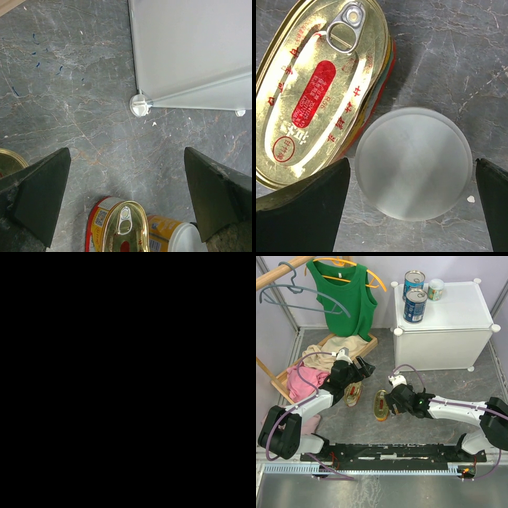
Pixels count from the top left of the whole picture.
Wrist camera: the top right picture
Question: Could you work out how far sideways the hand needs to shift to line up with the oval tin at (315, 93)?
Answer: 65 millimetres to the left.

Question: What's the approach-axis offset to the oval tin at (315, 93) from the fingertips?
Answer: 41 millimetres.

